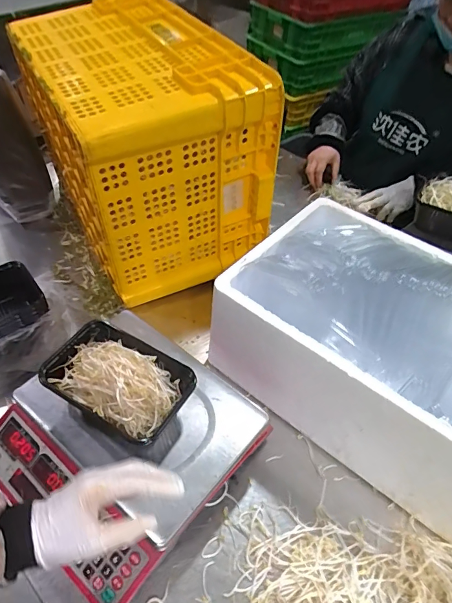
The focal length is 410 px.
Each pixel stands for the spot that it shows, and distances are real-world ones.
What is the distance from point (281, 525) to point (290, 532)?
0.55 inches

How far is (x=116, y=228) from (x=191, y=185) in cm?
14.5

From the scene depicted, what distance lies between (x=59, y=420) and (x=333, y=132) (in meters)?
0.993

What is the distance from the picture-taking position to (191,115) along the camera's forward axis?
59.7 cm

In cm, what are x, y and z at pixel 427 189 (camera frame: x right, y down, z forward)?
(39.9, -22.0, 86.6)

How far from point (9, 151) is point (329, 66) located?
1508 mm

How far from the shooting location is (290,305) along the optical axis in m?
0.665

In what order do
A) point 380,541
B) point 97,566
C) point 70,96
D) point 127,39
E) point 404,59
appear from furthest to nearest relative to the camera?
point 404,59 > point 127,39 > point 70,96 > point 380,541 > point 97,566

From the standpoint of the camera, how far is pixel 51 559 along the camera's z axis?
332 millimetres

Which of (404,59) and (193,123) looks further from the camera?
(404,59)

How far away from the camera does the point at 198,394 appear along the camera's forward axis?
567 mm

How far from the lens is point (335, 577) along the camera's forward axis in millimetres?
520

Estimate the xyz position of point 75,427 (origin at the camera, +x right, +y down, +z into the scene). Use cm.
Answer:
(-19.9, 16.7, 52.3)

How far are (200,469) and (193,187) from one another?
0.446 m

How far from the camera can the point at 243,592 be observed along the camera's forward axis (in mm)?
504

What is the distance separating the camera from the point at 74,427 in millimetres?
522

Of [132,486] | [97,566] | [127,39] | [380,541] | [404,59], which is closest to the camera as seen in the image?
[132,486]

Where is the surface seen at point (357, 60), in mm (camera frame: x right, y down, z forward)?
(344, -634, 1159)

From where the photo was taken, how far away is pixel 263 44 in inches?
78.21

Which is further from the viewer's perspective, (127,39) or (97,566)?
(127,39)

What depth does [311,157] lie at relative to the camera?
45.25 inches

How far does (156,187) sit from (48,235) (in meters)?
0.435

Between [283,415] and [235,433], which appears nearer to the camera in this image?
[235,433]
